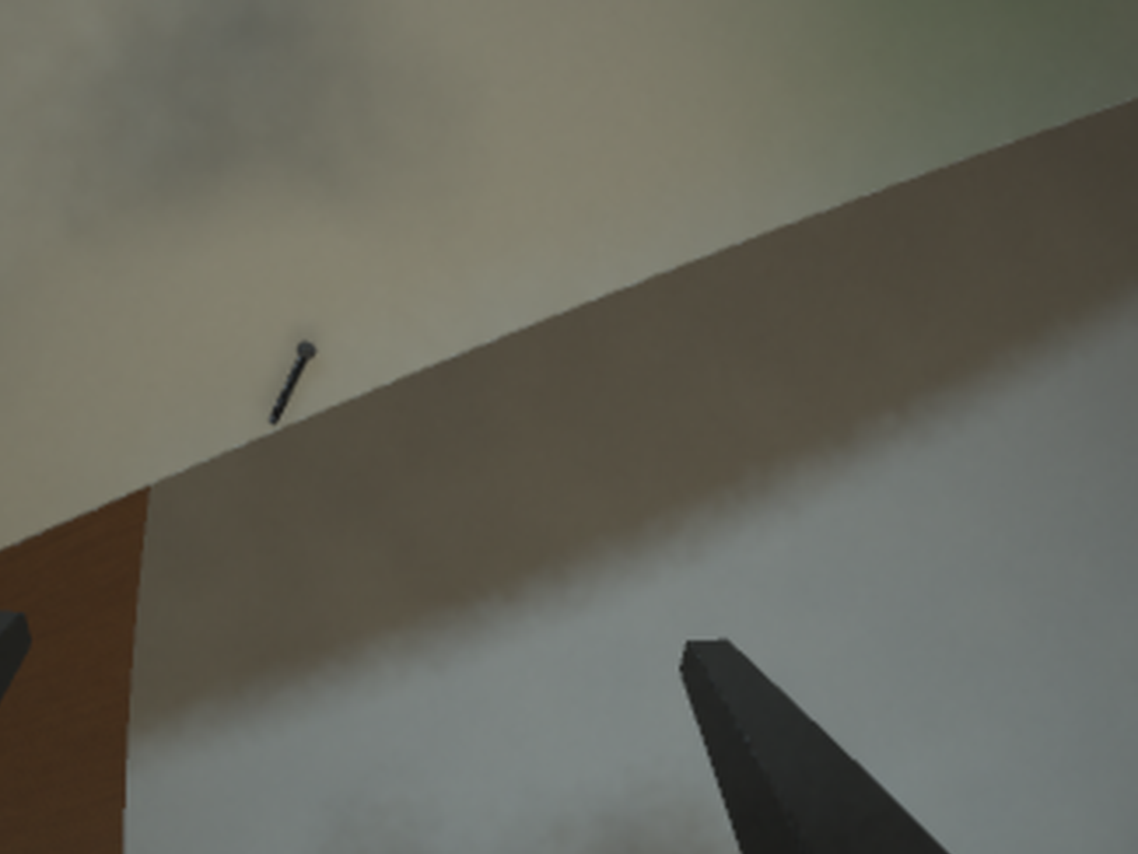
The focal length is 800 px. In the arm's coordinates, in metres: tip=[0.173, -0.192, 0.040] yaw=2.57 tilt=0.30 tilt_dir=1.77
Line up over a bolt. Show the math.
Bolt: pixel (292, 379)
Where the gripper would land: (295, 321)
Gap right in the image ≈ -0.002 m
Gap up in the image ≈ -0.016 m
Image right, in the arm's axes = (cos(yaw), sin(yaw)) = (cos(2.57), sin(2.57)) = (-0.841, 0.541)
Image up, in the arm's axes = (-sin(yaw), cos(yaw)) = (-0.541, -0.841)
Move = gap right × image right + gap up × image up = -0.002 × (-0.841, 0.541) + (-0.016) × (-0.541, -0.841) = (0.010, 0.012) m
Goal = tip + move = (0.173, -0.192) + (0.010, 0.012) = (0.183, -0.180) m
Distance to move = √(0.010² + 0.012²) = 0.016 m
Lined up already (within 0.02 m)? 0.016 < 0.02, so yes
